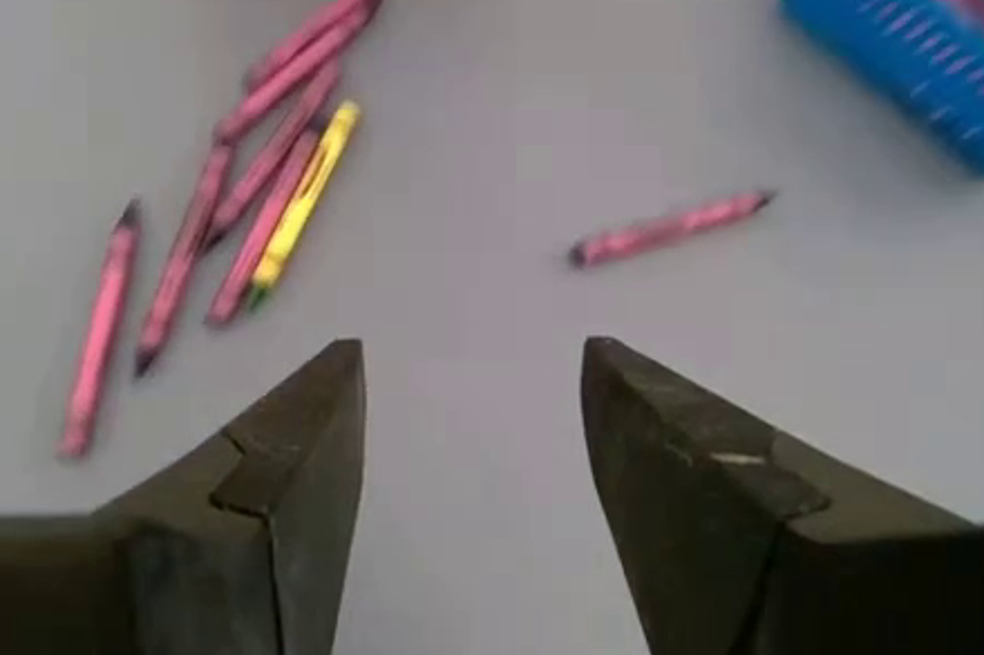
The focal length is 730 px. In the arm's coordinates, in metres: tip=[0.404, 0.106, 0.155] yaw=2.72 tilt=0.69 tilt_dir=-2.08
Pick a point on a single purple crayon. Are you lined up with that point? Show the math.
Single purple crayon: pixel (665, 226)
Spot straight below the gripper: (406, 454)
Gap right in the image ≈ 0.103 m
Gap up in the image ≈ 0.087 m
Image right, in the arm's axes = (cos(yaw), sin(yaw)) = (cos(2.72), sin(2.72)) = (-0.912, 0.409)
Image up, in the arm's axes = (-sin(yaw), cos(yaw)) = (-0.409, -0.912)
Move = gap right * image right + gap up * image up = 0.103 * (-0.912, 0.409) + 0.087 * (-0.409, -0.912) = (-0.130, -0.037) m
New position = tip + move = (0.404, 0.106) + (-0.130, -0.037) = (0.274, 0.069) m
Length of the move = sqrt((-0.130)^2 + (-0.037)^2) = 0.135 m
Lined up (within 0.02 m)? 0.135 >= 0.02, so no
